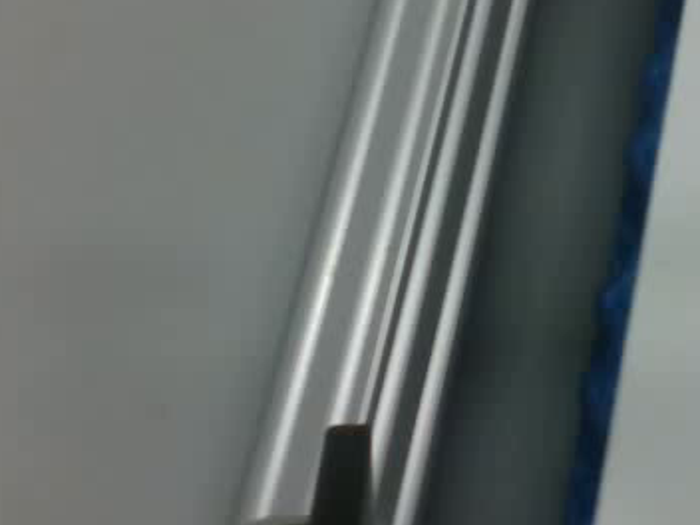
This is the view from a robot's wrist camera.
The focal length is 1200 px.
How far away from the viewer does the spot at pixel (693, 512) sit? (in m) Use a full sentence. The camera's distance to the spot at pixel (693, 512) comes out to 0.372 m.
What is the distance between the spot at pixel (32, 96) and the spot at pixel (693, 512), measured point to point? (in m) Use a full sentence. The 3D distance between the spot at pixel (32, 96) and the spot at pixel (693, 512) comes to 0.241 m.
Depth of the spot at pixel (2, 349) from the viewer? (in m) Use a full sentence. The spot at pixel (2, 349) sits 0.369 m from the camera.
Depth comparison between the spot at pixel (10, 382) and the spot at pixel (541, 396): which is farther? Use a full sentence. Of the pair the spot at pixel (10, 382) and the spot at pixel (541, 396), the one farther out is the spot at pixel (541, 396).
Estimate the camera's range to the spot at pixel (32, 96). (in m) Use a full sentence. Looking through the camera, the spot at pixel (32, 96) is about 0.377 m away.
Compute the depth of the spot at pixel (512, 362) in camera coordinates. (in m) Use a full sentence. In this image, the depth of the spot at pixel (512, 362) is roughly 0.444 m.
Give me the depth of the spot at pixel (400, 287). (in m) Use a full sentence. The spot at pixel (400, 287) sits 0.441 m from the camera.
